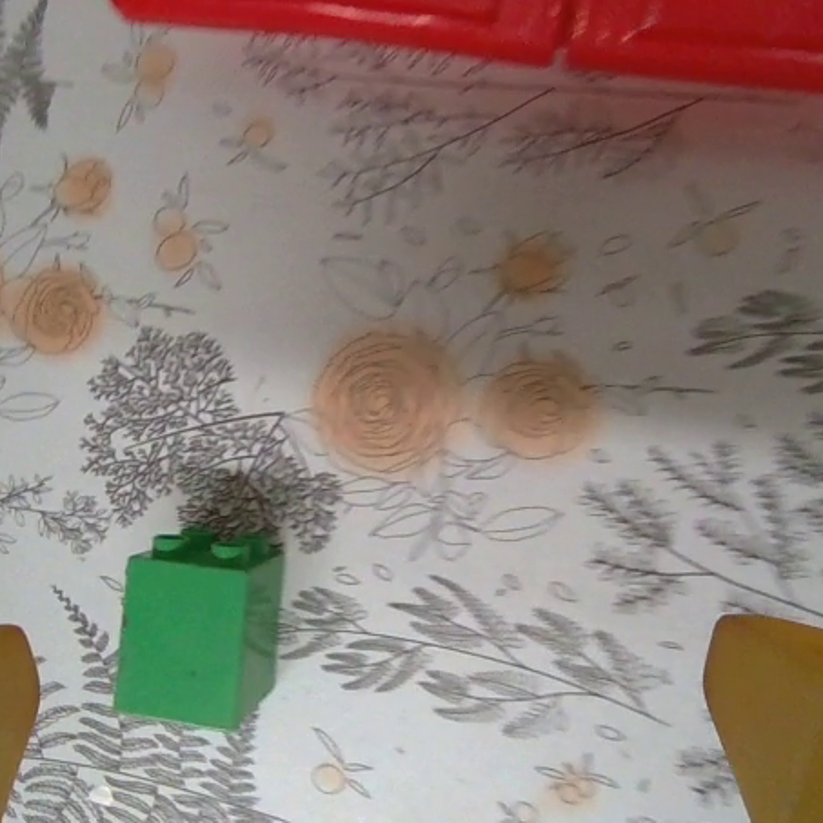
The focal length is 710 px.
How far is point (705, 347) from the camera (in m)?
0.185
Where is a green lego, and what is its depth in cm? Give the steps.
Location: (202, 596)
Edge pixels: (191, 724), (209, 532)
Span in pixels = sqrt((209 - 191)^2 + (724 - 532)^2) = 193 px
True span ≈ 4.8 cm
Depth = focal length * true span / span in pixels = 710 * 4.8 / 193 = 17.7 cm
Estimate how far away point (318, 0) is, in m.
0.176
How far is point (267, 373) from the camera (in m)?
0.205
